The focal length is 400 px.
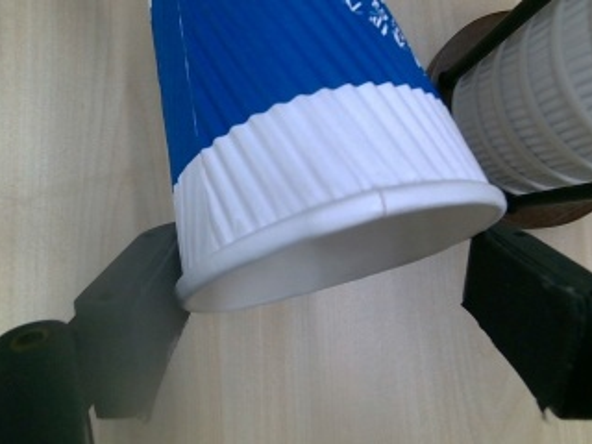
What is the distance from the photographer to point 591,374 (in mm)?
68

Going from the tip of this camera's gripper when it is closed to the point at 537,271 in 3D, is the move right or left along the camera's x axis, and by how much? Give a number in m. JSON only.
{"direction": "right", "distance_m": 0.037}

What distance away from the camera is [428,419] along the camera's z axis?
187 millimetres

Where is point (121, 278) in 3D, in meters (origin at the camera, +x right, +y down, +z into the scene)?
(-0.031, 0.010, 0.070)

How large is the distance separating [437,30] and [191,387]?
0.20 metres

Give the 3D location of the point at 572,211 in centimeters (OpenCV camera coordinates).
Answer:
(12.8, -0.5, 18.7)

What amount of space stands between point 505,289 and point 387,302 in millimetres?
106

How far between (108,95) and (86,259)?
73mm

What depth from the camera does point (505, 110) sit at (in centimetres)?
14.9

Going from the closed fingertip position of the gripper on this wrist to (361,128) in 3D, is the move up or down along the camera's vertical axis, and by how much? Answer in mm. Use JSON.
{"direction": "up", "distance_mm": 20}

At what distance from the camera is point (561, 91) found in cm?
12.4

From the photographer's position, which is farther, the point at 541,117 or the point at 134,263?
the point at 541,117

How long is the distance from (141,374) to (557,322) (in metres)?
0.07

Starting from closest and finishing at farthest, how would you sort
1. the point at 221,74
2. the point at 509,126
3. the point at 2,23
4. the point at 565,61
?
the point at 221,74 < the point at 565,61 < the point at 509,126 < the point at 2,23

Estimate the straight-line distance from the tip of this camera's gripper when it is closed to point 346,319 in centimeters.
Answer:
8.3

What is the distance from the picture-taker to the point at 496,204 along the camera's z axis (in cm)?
6.7

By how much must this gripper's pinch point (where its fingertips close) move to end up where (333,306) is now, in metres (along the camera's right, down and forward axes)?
(0.010, 0.032, 0.072)

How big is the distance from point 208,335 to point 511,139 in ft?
0.48

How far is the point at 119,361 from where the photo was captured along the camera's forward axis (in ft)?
0.21

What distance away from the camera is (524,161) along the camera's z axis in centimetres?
15.5

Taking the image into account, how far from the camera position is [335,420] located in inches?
7.16

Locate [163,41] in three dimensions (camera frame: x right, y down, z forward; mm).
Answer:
(-24, -33, 72)

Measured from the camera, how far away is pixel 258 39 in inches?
2.47

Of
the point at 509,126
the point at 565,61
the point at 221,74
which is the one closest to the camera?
the point at 221,74

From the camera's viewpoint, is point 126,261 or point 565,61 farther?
point 565,61

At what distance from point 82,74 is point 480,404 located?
0.777 feet
